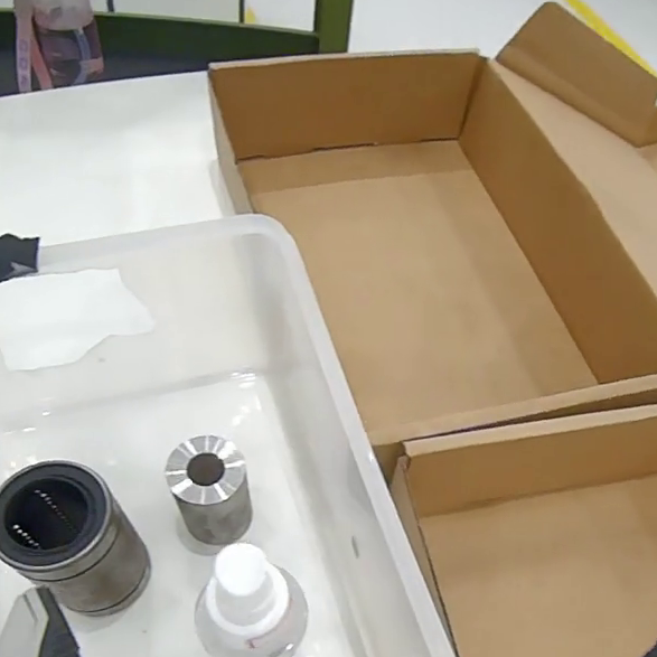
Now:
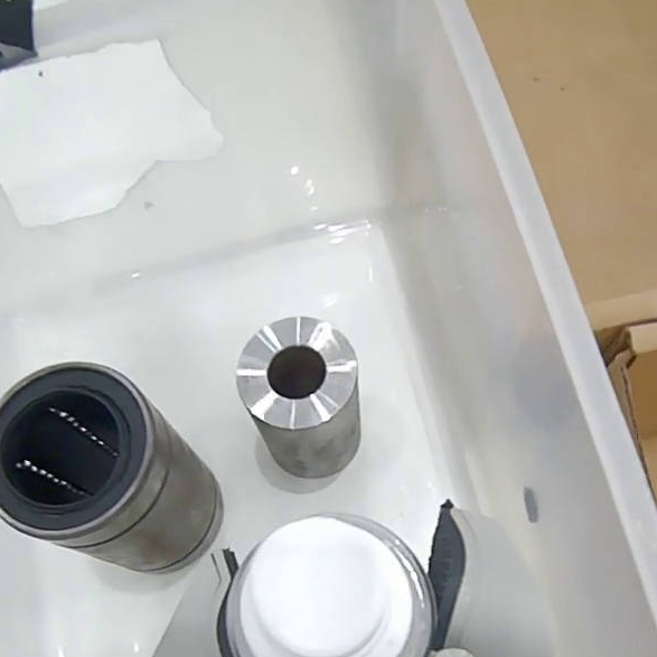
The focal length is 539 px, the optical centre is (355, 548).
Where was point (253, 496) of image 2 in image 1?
[172, 556]
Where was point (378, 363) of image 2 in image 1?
[262, 464]
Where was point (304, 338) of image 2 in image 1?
[211, 448]
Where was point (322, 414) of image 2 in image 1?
[223, 496]
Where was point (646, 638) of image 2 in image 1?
[405, 603]
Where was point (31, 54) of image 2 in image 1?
[34, 270]
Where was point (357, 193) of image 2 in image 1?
[247, 358]
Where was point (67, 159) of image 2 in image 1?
[48, 330]
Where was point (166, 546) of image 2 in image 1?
[112, 586]
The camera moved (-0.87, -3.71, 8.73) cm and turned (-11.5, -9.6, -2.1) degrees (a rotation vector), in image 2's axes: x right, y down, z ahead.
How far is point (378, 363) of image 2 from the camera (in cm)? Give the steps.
Same point in image 1: (262, 464)
Lens distortion: small
Without the rotation = (262, 464) rotated by (11.5, 9.6, 2.1) degrees = (356, 348)
Disparity in x = 356 − 378 = -22 px
Pixels from centre = 356 − 355 = 1 px
Depth = (focal length × move right − pixels from centre × move ahead) / disparity = (539 × (-0.87) − 1 × 8.73) / (-22) = (-468.93 − 8.73) / (-22) = -477.66 / (-22) = 21.7 cm
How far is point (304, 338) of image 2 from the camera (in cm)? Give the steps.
Same point in image 1: (211, 448)
Lens distortion: small
Without the rotation = (211, 448) rotated by (11.5, 9.6, 2.1) degrees = (305, 331)
Disparity in y = 331 − 338 = -7 px, too small to triangulate
Depth by eye ≈ 16.9 cm
